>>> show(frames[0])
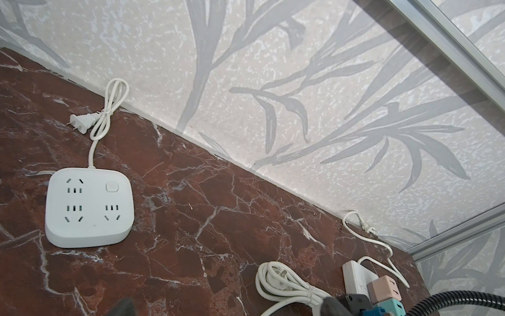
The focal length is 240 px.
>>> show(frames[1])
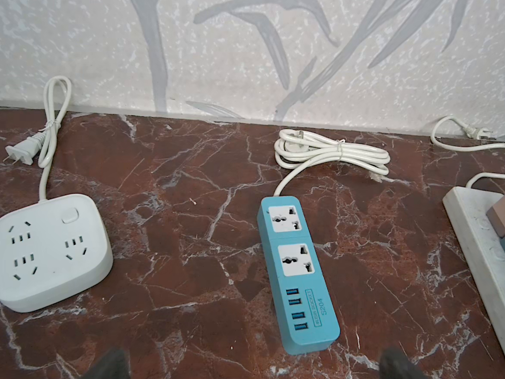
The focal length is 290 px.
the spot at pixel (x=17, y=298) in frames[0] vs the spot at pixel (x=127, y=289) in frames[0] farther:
spot at pixel (x=127, y=289) in frames[0]
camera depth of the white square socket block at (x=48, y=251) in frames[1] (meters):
0.278
